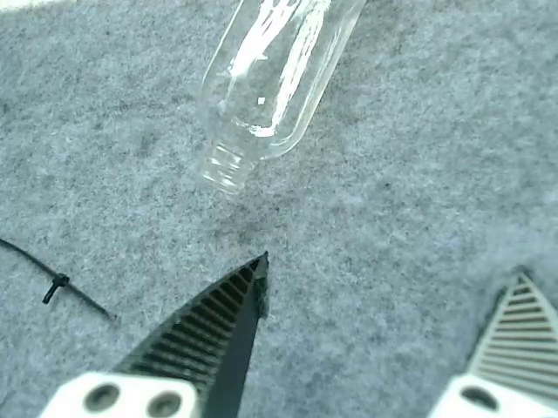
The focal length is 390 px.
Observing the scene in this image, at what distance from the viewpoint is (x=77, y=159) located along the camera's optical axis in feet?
0.63

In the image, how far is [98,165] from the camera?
0.617ft

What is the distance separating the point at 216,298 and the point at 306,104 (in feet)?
0.30

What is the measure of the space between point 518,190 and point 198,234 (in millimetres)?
118

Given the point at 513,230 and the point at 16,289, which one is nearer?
the point at 513,230

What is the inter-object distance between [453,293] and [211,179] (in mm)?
102

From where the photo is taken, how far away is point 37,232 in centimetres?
18.8

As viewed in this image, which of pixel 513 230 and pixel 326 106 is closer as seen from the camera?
pixel 513 230

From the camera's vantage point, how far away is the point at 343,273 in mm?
140

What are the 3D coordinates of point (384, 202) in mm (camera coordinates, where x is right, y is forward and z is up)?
(38, 143, 2)

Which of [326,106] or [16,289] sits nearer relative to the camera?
[326,106]

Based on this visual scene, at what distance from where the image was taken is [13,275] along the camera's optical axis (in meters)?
0.19

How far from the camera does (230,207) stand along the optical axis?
16.1 cm

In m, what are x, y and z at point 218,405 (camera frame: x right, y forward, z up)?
(-0.012, 0.081, -0.040)

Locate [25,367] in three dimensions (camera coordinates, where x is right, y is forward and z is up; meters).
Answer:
(-0.110, 0.170, -0.069)

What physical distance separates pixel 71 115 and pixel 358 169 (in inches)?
5.89

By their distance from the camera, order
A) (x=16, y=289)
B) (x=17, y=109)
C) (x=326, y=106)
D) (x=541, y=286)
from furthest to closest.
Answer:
(x=17, y=109) → (x=16, y=289) → (x=326, y=106) → (x=541, y=286)

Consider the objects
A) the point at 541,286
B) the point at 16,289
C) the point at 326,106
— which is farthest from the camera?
the point at 16,289

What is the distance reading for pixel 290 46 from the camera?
0.568 ft

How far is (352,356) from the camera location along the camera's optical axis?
0.13 m

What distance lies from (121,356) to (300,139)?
0.369 feet

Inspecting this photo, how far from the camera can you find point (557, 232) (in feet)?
0.41

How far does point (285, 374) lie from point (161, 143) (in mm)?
112
